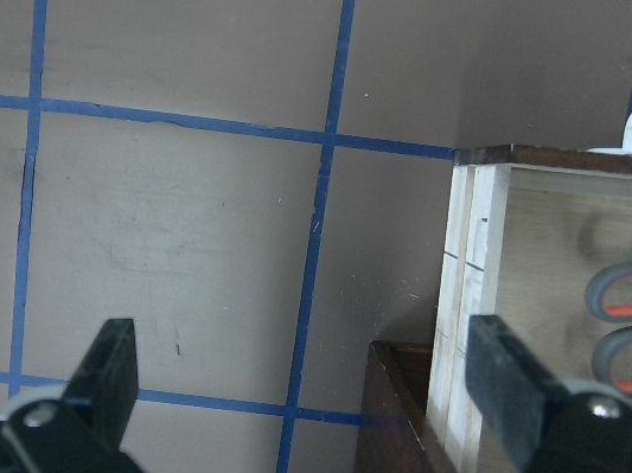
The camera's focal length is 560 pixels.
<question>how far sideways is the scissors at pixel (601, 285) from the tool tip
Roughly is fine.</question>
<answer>19 cm to the right</answer>
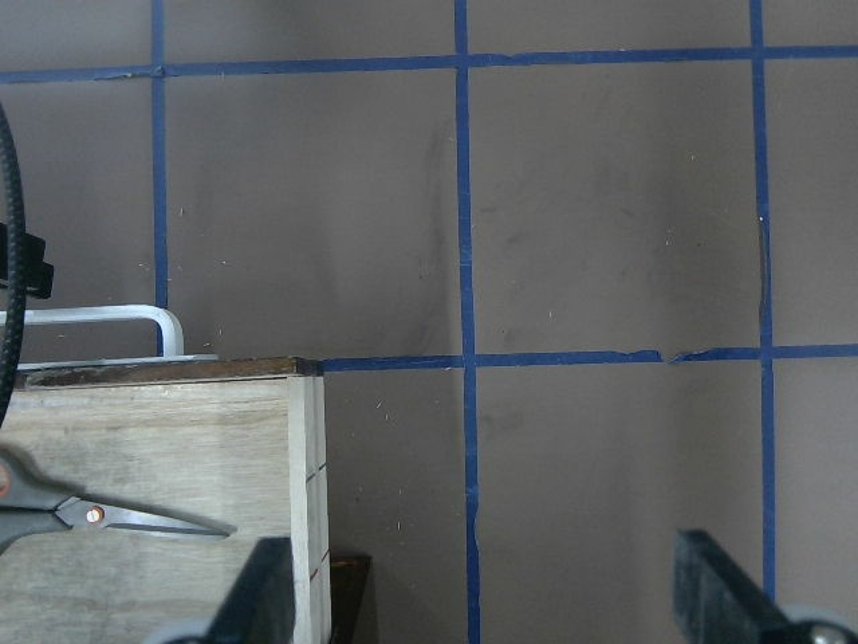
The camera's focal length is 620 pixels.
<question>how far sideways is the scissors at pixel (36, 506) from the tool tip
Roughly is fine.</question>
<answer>25 cm to the left</answer>
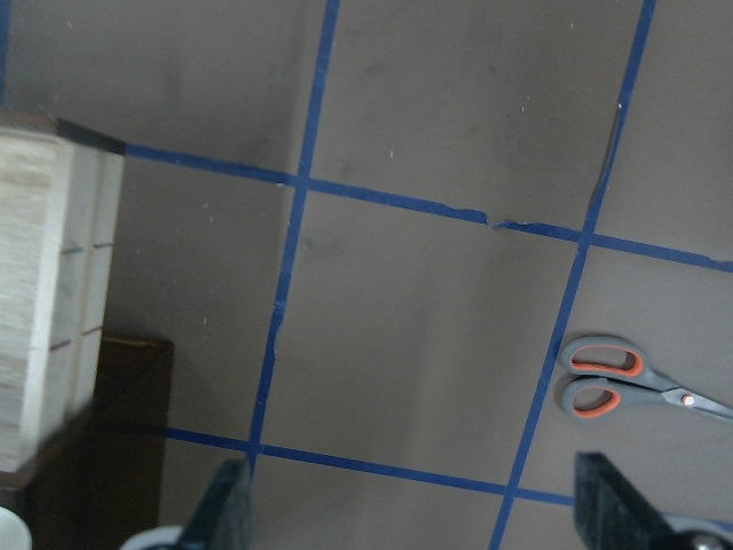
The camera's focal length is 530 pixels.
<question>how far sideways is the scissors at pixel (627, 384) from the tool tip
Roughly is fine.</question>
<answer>22 cm to the right</answer>
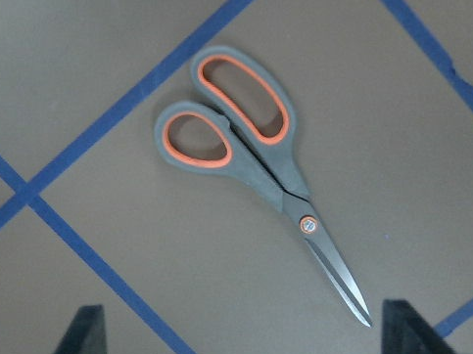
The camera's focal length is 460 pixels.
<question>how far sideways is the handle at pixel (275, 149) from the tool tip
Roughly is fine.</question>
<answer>3 cm to the right</answer>
